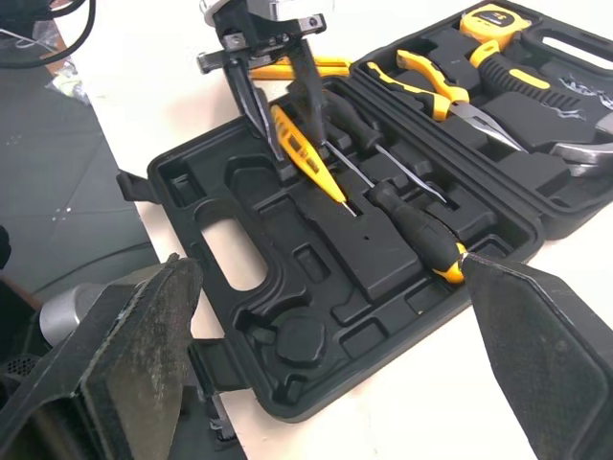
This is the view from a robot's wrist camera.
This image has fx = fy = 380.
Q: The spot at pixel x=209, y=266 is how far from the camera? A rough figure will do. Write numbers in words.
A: Twenty-four centimetres
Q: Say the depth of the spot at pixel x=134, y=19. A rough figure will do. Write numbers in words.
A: Fifty-six centimetres
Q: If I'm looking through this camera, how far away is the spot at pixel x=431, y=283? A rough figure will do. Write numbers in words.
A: Twenty-two centimetres
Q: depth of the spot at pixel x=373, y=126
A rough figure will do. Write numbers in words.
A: Thirty centimetres
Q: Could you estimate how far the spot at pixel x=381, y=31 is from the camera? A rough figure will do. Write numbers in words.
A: Forty-three centimetres
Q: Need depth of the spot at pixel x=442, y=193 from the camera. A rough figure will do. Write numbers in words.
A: Twenty-six centimetres
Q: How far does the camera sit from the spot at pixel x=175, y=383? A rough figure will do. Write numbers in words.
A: Eight centimetres
